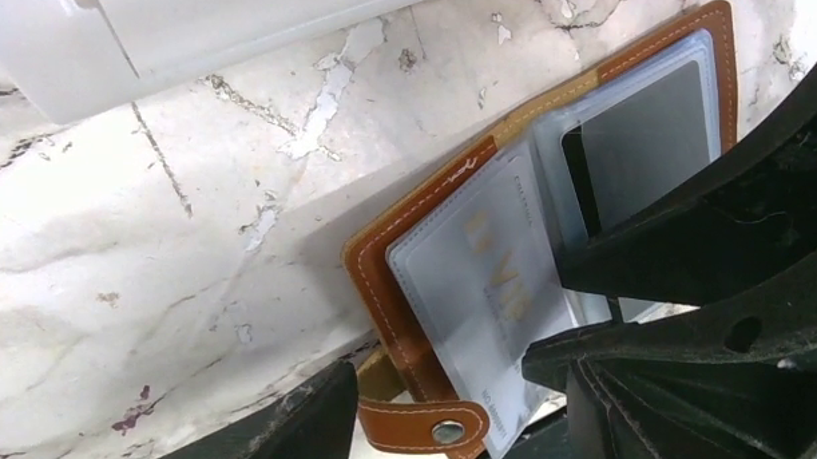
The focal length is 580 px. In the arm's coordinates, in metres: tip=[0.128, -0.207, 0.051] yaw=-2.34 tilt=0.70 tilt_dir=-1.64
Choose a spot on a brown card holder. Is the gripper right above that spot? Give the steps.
Brown card holder: at (401, 367)
Where the gripper would land: (421, 335)
Error right in the image: about -0.005 m
Error up in the image: about -0.012 m
Image right, in the arm's axes = (cos(yaw), sin(yaw)) = (cos(-2.34), sin(-2.34)) = (-0.696, -0.718)
Image up, in the arm's axes = (-sin(yaw), cos(yaw)) = (0.718, -0.696)
Move = error right * image right + error up * image up = -0.005 * (-0.696, -0.718) + (-0.012) * (0.718, -0.696) = (-0.005, 0.012) m
New position = tip + move = (0.128, -0.207) + (-0.005, 0.012) = (0.123, -0.195) m
Distance to move = sqrt((-0.005)^2 + 0.012^2) = 0.013 m
Lined up (within 0.02 m)? 0.013 < 0.02, so yes
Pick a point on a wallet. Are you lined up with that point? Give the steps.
Wallet: at (575, 162)
Where the gripper would land: (421, 335)
Error right in the image: about 0.062 m
Error up in the image: about 0.041 m
Image right, in the arm's axes = (cos(yaw), sin(yaw)) = (cos(-2.34), sin(-2.34)) = (-0.696, -0.718)
Image up, in the arm's axes = (-sin(yaw), cos(yaw)) = (0.718, -0.696)
Move = error right * image right + error up * image up = 0.062 * (-0.696, -0.718) + 0.041 * (0.718, -0.696) = (-0.014, -0.073) m
New position = tip + move = (0.128, -0.207) + (-0.014, -0.073) = (0.114, -0.280) m
Distance to move = sqrt((-0.014)^2 + (-0.073)^2) = 0.074 m
Lined up (within 0.02 m)? 0.074 >= 0.02, so no
